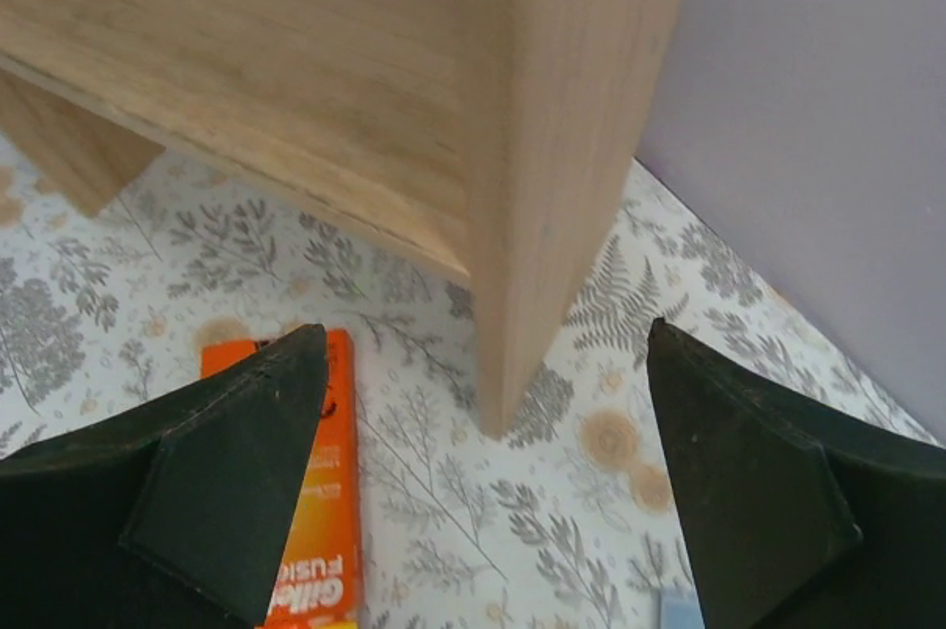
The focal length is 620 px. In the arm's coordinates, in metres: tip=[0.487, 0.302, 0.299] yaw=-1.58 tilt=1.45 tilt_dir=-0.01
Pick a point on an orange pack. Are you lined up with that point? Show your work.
Orange pack: pixel (315, 593)
Where the gripper would land if lowered straight down: (489, 534)
Error right in the picture ≈ -0.098 m
Error up in the picture ≈ -0.036 m
Picture right, in the arm's axes = (cos(yaw), sin(yaw)) = (cos(-1.58), sin(-1.58)) = (-0.009, -1.000)
Picture up, in the arm's axes = (-sin(yaw), cos(yaw)) = (1.000, -0.009)
Move = error right · picture right + error up · picture up = -0.098 · (-0.009, -1.000) + (-0.036) · (1.000, -0.009) = (-0.035, 0.098) m
Target = tip + move = (0.487, 0.302) + (-0.035, 0.098) = (0.452, 0.400) m
Distance to move = √((-0.035)² + 0.098²) = 0.104 m
Lined up (within 0.02 m)? 0.104 ≥ 0.02, so no
